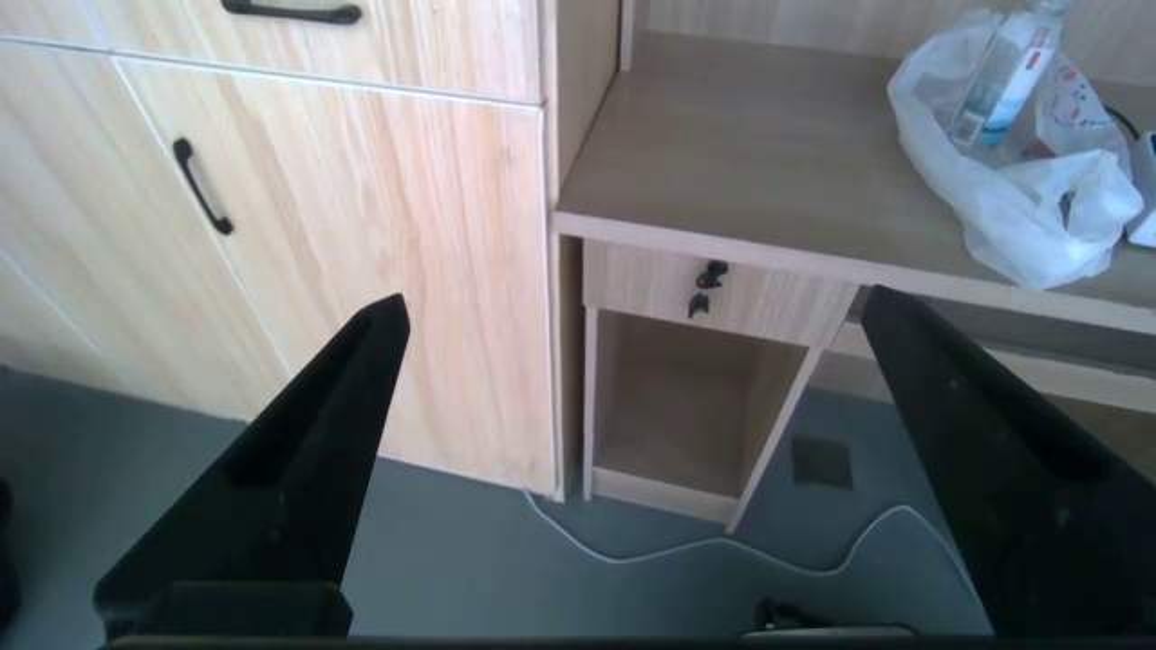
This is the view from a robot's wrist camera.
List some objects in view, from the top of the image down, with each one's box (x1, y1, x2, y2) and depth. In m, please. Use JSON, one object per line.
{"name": "clear plastic bottle", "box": [948, 0, 1071, 146], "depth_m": 0.553}
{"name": "wooden cabinet", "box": [89, 0, 540, 103], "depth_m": 0.499}
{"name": "white plastic bag", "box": [887, 9, 1143, 289], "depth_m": 0.512}
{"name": "wooden cabinet", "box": [0, 43, 289, 417], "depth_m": 0.758}
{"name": "wooden cabinet", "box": [117, 60, 555, 491], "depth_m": 0.652}
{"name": "white plastic device", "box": [1127, 132, 1156, 247], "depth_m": 0.571}
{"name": "wooden cabinet", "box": [0, 253, 128, 392], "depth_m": 1.046}
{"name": "wooden cabinet", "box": [583, 307, 816, 529], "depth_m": 1.090}

